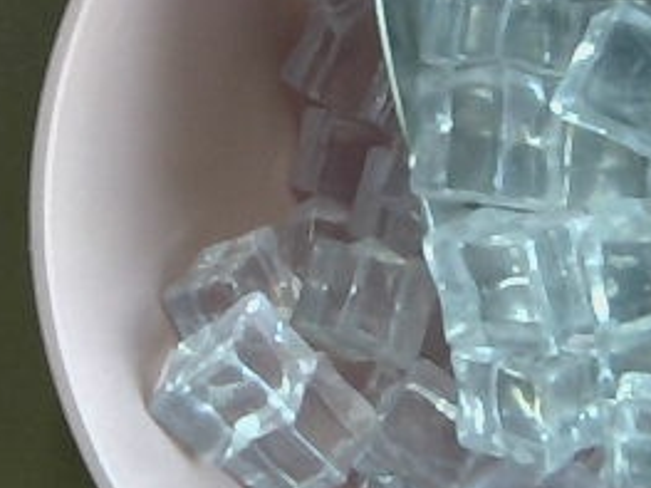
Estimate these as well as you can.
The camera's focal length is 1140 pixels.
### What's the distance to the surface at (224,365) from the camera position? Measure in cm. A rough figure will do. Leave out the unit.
22

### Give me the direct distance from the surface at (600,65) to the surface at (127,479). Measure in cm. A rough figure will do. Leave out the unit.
11

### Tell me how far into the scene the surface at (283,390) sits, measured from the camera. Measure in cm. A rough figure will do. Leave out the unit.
23

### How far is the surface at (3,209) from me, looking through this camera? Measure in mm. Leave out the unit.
299

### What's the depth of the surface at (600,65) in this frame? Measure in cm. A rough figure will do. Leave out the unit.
20

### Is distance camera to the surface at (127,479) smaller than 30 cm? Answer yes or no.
Yes

